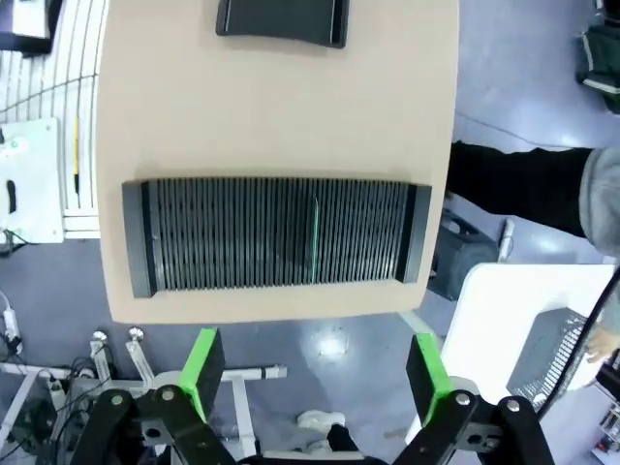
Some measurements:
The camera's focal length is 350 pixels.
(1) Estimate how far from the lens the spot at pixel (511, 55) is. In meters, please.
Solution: 1.518 m
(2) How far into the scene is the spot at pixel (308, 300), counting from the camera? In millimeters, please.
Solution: 615 mm
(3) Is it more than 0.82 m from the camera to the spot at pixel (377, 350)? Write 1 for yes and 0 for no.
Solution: 1
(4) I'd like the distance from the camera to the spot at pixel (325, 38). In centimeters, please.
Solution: 47.9 cm
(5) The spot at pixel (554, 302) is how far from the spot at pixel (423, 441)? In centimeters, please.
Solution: 107.6 cm
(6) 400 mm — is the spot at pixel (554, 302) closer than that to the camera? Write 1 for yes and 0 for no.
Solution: 0
